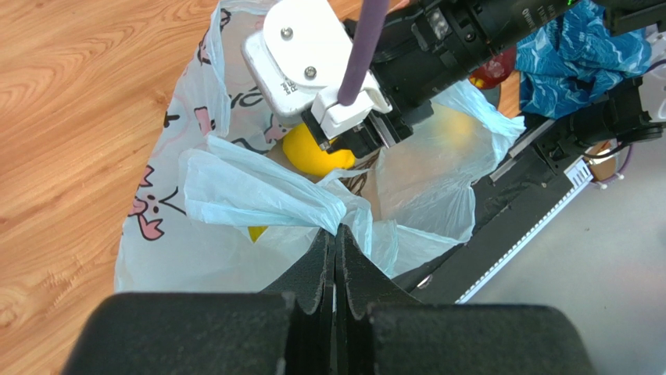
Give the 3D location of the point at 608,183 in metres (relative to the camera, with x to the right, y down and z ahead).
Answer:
(0.469, -0.012, 0.580)

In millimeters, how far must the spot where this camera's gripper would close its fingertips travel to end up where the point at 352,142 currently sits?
77

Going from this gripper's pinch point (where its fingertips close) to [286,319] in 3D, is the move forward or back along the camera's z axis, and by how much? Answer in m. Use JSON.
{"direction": "back", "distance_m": 0.115}

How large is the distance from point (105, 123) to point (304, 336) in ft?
1.468

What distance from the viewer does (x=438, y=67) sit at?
0.196m

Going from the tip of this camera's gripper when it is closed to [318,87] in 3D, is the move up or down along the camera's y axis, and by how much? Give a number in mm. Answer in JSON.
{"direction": "up", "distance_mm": 66}

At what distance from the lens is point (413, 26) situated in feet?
0.622

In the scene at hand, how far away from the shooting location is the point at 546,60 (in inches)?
21.64

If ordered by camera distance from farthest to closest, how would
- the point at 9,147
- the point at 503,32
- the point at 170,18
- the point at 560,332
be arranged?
the point at 170,18 > the point at 9,147 > the point at 503,32 > the point at 560,332

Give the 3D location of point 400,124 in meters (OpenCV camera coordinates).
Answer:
(0.037, -0.040, 0.202)

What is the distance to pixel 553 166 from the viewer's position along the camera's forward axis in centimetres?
54.5

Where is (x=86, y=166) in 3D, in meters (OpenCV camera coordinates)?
(-0.288, -0.027, 0.381)

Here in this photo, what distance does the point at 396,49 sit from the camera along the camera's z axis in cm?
19.8

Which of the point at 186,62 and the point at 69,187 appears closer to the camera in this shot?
the point at 69,187

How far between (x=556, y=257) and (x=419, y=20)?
0.501m

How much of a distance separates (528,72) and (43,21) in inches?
26.48

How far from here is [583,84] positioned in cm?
57.9

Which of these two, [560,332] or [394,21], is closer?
[560,332]

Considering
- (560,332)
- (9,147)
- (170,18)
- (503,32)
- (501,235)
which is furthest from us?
(501,235)

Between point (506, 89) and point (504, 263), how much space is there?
0.279 m

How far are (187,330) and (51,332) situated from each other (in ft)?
1.500

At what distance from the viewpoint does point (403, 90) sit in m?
0.207

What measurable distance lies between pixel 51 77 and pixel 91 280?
0.772 ft

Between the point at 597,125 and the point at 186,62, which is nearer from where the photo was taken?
the point at 186,62

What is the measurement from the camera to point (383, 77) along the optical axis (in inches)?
8.08

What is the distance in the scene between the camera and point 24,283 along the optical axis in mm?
355

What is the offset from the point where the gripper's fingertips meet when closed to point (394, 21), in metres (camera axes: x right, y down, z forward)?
(0.034, -0.118, 0.048)
